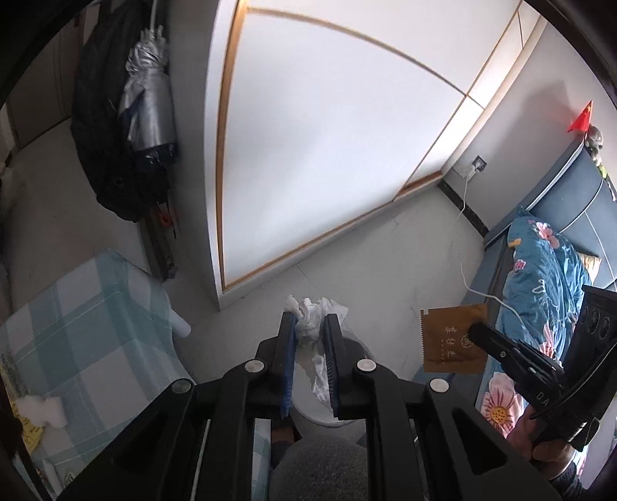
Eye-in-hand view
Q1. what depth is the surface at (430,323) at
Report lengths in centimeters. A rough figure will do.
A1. about 18 cm

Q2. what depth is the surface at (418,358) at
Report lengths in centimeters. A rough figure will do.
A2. about 73 cm

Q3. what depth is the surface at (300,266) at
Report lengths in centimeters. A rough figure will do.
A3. about 79 cm

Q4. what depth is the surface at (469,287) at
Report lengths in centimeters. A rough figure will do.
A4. about 99 cm

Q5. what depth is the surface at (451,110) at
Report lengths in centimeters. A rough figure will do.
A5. about 53 cm

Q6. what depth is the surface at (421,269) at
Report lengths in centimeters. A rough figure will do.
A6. about 95 cm

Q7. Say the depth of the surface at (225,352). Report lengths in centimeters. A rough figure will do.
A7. about 59 cm

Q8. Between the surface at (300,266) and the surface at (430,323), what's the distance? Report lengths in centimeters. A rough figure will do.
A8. about 63 cm

